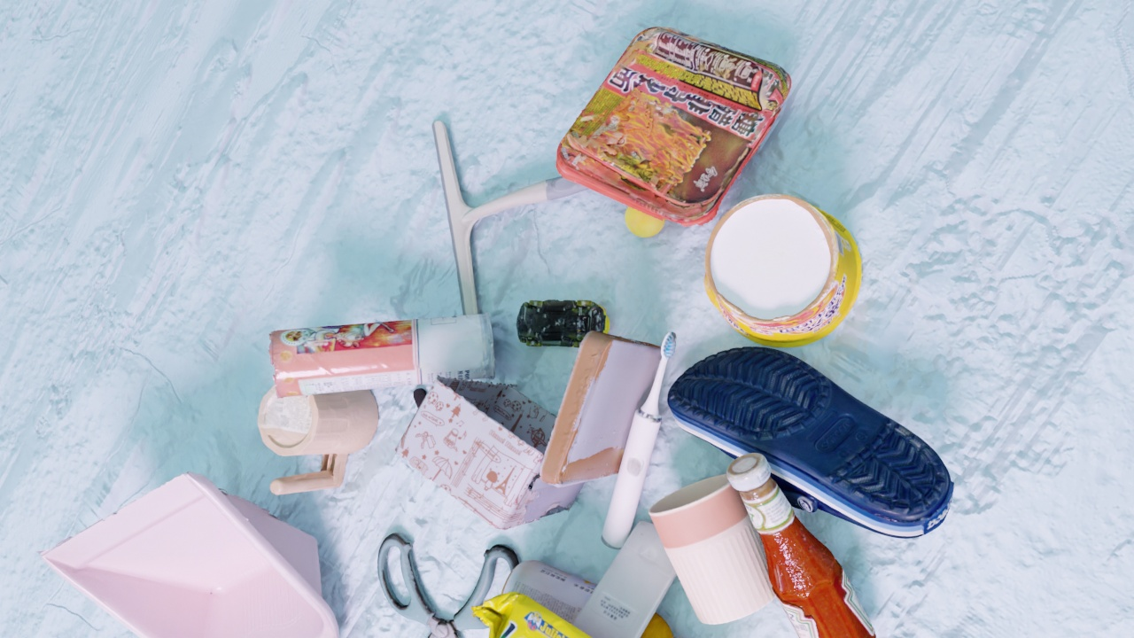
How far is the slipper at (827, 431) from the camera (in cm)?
70.5
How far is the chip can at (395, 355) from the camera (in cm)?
82.0
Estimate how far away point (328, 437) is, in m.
0.841
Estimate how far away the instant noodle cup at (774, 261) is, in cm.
71.5
